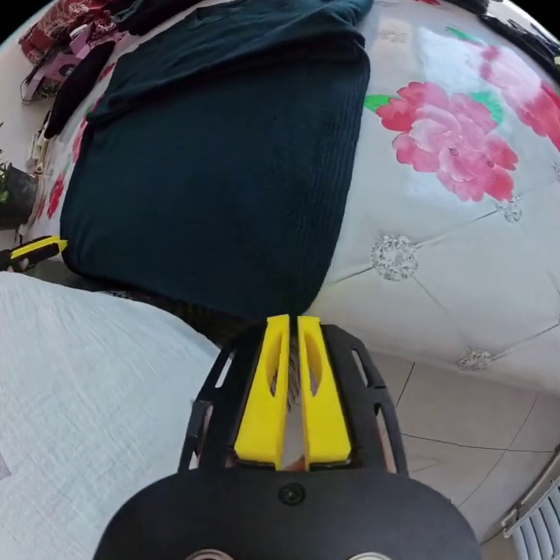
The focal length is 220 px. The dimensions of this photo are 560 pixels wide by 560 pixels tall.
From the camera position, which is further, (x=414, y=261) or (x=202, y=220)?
(x=202, y=220)

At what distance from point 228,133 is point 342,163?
134 millimetres

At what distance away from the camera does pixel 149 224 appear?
0.274 metres

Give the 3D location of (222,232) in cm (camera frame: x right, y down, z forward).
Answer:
(-6.1, -5.2, 23.1)

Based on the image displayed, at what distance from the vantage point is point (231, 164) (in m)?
0.222

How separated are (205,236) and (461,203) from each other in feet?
0.838

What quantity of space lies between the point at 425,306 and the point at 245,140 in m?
0.240

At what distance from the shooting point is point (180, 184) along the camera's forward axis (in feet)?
0.822

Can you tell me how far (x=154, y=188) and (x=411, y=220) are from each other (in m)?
0.309

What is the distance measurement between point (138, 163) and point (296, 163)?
258 mm

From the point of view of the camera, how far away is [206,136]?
23.3 cm

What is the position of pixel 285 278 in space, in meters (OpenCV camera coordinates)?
(0.006, -0.001, 0.207)

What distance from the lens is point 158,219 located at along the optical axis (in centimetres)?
26.8

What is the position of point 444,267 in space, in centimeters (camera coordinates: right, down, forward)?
(13.7, -1.6, 15.5)

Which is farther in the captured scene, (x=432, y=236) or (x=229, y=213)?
(x=229, y=213)

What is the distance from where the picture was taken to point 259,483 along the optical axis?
1.46 inches

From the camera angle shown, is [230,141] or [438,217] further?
[230,141]

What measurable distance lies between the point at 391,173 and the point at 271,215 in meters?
0.115

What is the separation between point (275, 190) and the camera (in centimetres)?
20.5

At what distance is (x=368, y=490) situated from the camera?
0.034 meters

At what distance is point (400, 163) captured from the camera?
16.4 cm
